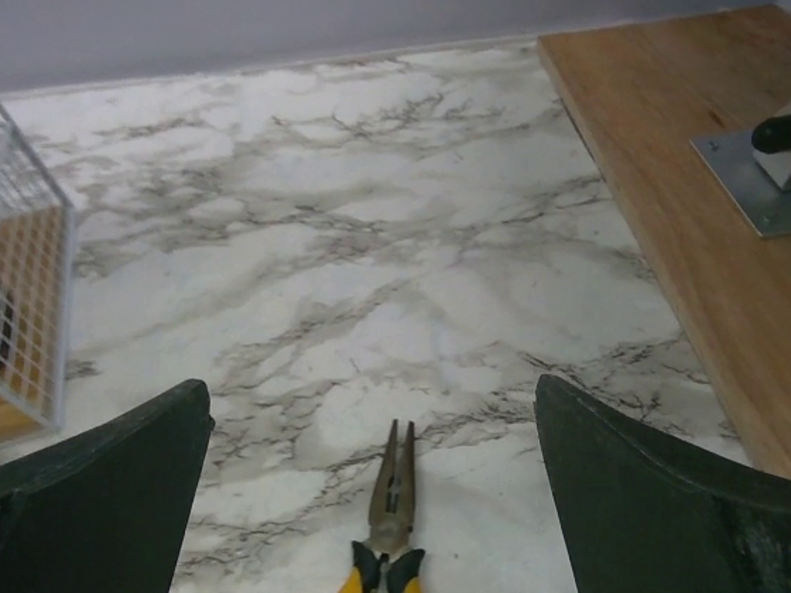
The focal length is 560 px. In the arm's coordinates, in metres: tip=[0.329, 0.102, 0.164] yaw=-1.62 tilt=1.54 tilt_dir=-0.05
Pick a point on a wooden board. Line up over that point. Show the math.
Wooden board: pixel (644, 89)
Going straight down, the gripper lands at: (408, 543)
Error right in the image ≈ 0.200 m
Error up in the image ≈ 0.339 m
Image right, in the arm's axes = (cos(yaw), sin(yaw)) = (cos(-1.62), sin(-1.62)) = (-0.049, -0.999)
Image up, in the arm's axes = (-sin(yaw), cos(yaw)) = (0.999, -0.049)
Move = error right × image right + error up × image up = 0.200 × (-0.049, -0.999) + 0.339 × (0.999, -0.049) = (0.329, -0.216) m
Goal = tip + move = (0.329, 0.102) + (0.329, -0.216) = (0.658, -0.114) m
Distance to move = √(0.329² + (-0.216)²) = 0.394 m
Lined up already (within 0.02 m)? 0.394 ≥ 0.02, so no
